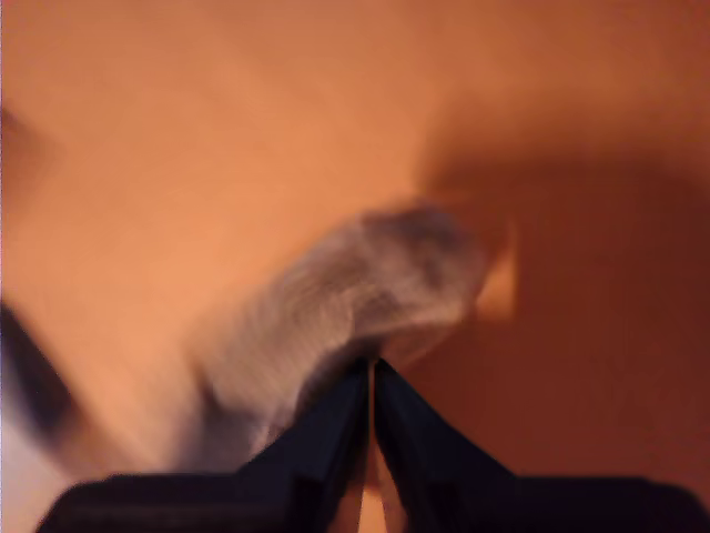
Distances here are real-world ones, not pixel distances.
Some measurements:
- Euclidean distance the spot at <658, 180> to the spot at <462, 202>: 7 centimeters.
- line length the spot at <665, 261> to the spot at <66, 77>: 22 centimeters.
- z offset the spot at <549, 243> from the spot at <335, 429>: 8 centimeters.
- camera range to the spot at <658, 180>: 18 centimeters.
- range to the spot at <665, 261>: 17 centimeters.
